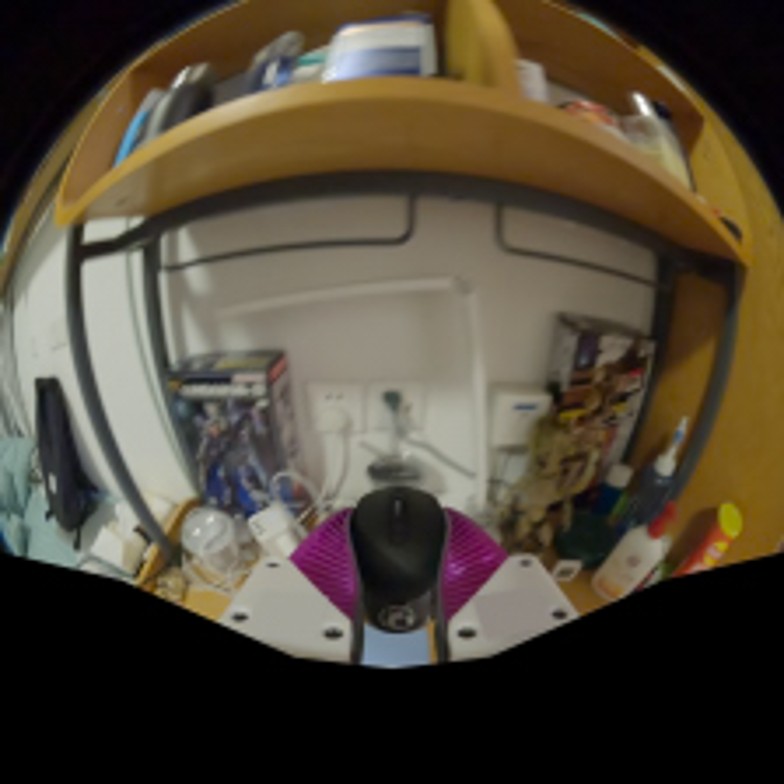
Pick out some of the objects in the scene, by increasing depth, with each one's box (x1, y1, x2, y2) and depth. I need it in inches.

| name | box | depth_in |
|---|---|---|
| clear plastic cup | [182, 508, 242, 578] | 14.4 |
| model kit box | [550, 315, 654, 480] | 15.1 |
| model kit box | [168, 350, 308, 518] | 15.7 |
| blue bottle | [592, 462, 634, 518] | 16.4 |
| white power adapter | [248, 500, 304, 556] | 16.9 |
| white wall socket | [308, 382, 364, 434] | 18.6 |
| white wall socket | [368, 382, 424, 430] | 19.3 |

